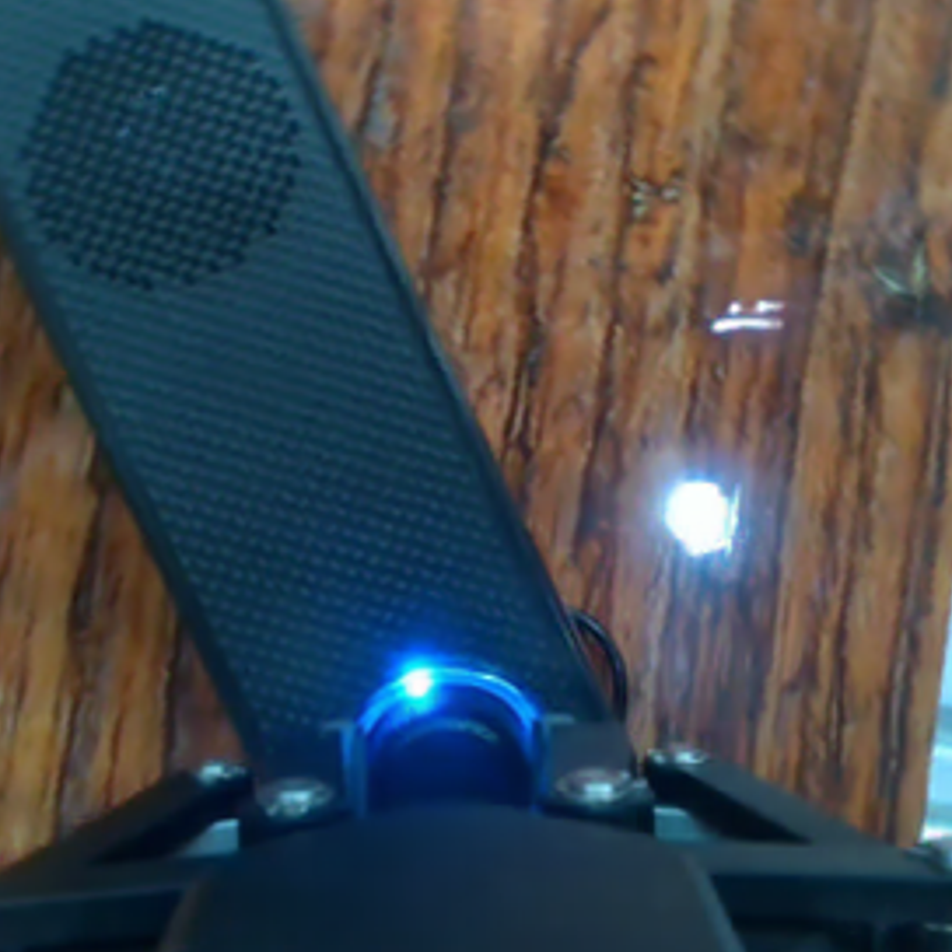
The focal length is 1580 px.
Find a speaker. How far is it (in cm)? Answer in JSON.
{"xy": [134, 106], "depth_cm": 25.5}
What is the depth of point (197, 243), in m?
0.256
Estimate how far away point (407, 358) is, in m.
0.260
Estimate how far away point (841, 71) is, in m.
0.341
